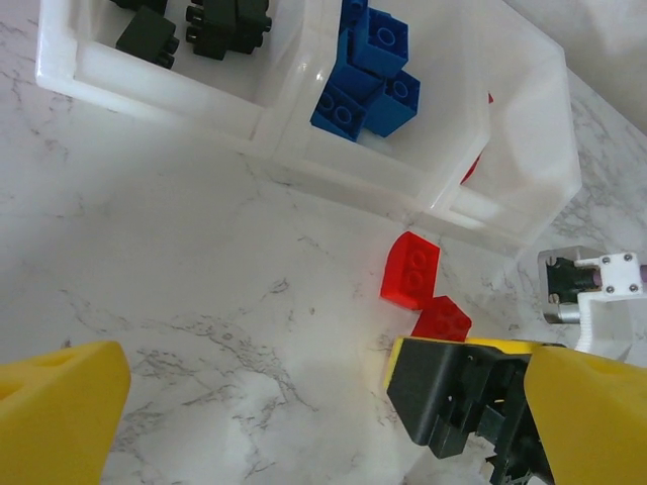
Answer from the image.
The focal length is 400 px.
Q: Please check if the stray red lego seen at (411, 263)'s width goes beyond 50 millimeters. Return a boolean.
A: False
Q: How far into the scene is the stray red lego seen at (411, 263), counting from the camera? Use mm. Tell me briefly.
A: About 280 millimeters.
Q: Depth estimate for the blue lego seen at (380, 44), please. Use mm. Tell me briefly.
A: Roughly 255 millimeters.
